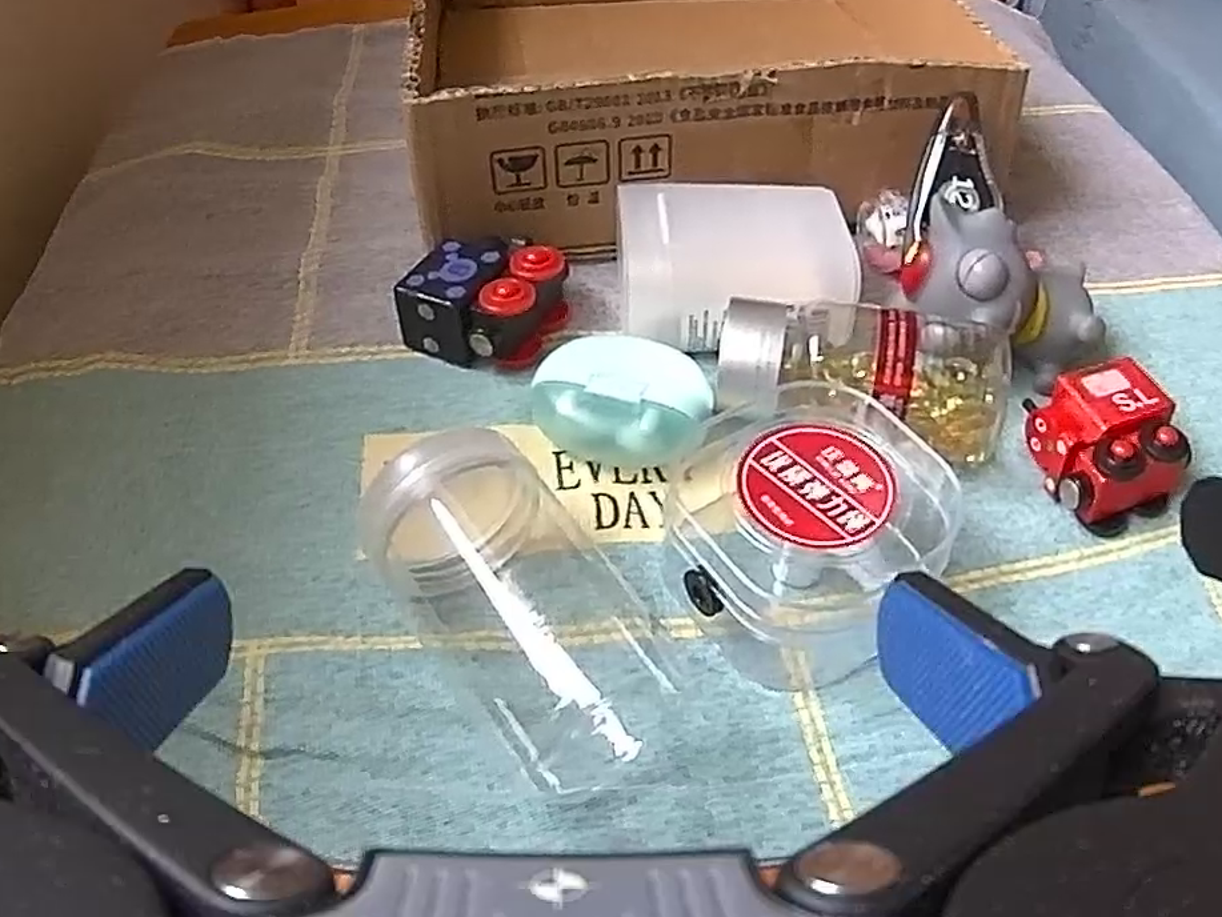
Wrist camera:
The red toy train stays put; if you carried the empty cardboard box at pixel (x=702, y=91) there, would you move it right or left across the image?
A: left
B: right
B
Is the mint case at pixel (x=622, y=404) wider than 10 cm in width?
A: Yes
B: No
B
The red toy train doesn't move. Which way, right or left, does the mint case at pixel (x=622, y=404) need to travel in the image to reach it?
A: right
B: left
A
The white container at pixel (x=736, y=257) is fixed in place; which horizontal direction should the red toy train be shifted to reach it?
A: right
B: left
B
